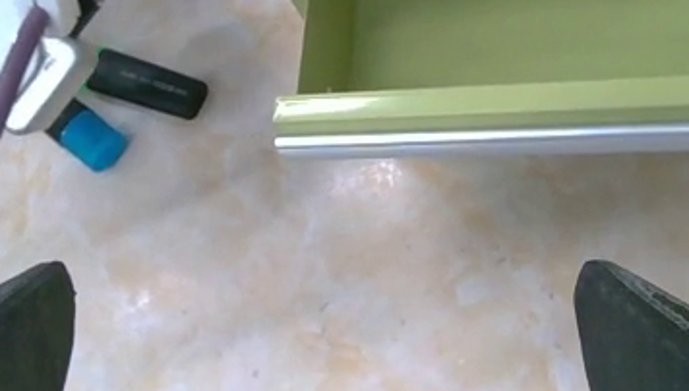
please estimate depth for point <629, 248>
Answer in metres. 0.376 m
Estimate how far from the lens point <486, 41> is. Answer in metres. 0.341 m
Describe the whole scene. A green, open-topped compartment with a silver strip along its front edge, resembling an open drawer, is at the upper right above a beige, marbled surface. Several small items are clustered in the upper left, including a black oblong object, something with a bright blue end and a whitish object with a purple stick-like item across it. The dark tips of a gripper show at the lower left and lower right.
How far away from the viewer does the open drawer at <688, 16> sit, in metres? 0.319 m
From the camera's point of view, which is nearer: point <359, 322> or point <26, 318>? point <26, 318>
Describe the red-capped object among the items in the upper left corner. The cap-like end there is blue, not red.
